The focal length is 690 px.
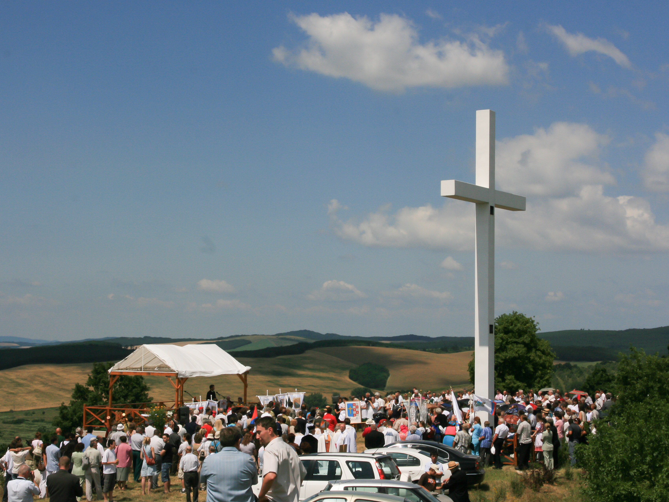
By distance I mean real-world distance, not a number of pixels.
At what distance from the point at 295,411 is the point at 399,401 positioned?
5139 mm

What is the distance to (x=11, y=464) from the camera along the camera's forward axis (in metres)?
17.2

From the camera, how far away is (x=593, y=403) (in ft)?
90.4

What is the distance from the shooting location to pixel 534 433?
2047 cm

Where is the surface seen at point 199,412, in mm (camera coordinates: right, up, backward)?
(-4715, -5648, -24033)

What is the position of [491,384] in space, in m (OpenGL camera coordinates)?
(5.43, -4.61, -23.73)

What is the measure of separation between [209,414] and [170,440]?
21.9 feet

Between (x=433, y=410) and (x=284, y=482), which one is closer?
(x=284, y=482)

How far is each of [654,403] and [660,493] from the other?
4.25 m

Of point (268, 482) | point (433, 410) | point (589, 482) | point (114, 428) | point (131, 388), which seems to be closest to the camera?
point (268, 482)

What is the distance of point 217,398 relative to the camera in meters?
31.0

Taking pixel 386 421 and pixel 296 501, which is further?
pixel 386 421

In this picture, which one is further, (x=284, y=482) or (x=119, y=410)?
(x=119, y=410)

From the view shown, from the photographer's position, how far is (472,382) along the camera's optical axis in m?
63.5

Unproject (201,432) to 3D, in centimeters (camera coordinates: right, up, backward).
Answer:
(-353, -480, -1819)

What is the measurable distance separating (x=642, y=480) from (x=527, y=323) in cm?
4097

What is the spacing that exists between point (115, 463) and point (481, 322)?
12656 mm

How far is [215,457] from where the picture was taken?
23.2ft

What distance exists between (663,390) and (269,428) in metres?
14.4

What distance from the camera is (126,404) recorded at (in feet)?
133

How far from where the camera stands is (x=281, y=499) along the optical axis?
7.58m

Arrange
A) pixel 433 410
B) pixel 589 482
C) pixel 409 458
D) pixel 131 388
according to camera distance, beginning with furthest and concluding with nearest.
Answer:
pixel 131 388 > pixel 433 410 > pixel 409 458 > pixel 589 482

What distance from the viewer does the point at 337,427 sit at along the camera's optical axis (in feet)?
62.1
